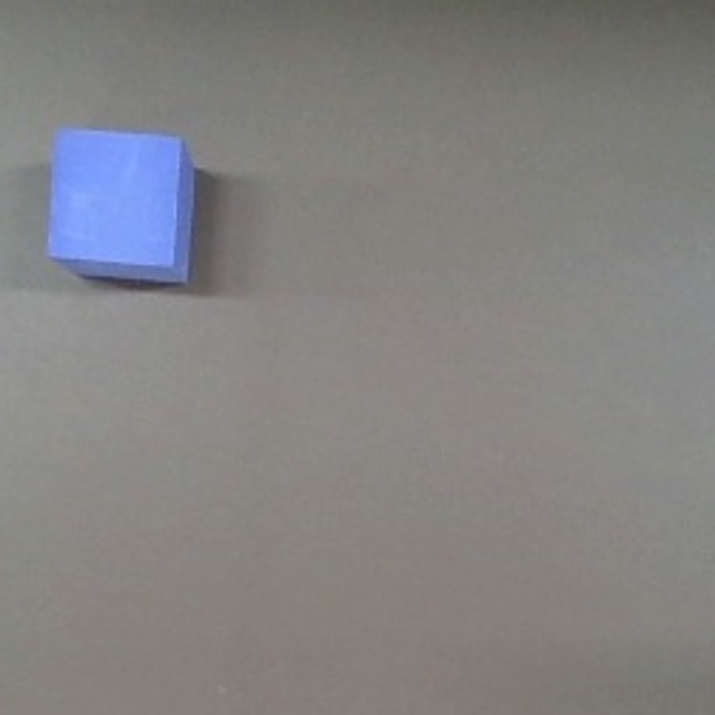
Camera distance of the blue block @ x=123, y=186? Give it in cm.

51.3 centimetres

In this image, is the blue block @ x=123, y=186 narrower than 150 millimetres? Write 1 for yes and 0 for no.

1

